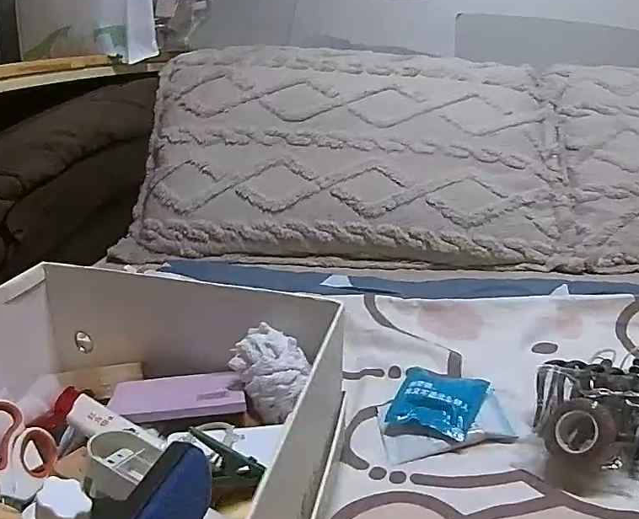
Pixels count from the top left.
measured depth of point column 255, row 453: 279 millimeters
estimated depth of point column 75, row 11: 750 millimeters
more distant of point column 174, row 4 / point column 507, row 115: point column 174, row 4
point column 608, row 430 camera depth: 275 millimeters
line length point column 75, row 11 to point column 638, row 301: 933 millimeters
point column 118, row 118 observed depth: 735 millimeters
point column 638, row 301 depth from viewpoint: 451 millimeters
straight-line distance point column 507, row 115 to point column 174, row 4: 646 millimeters
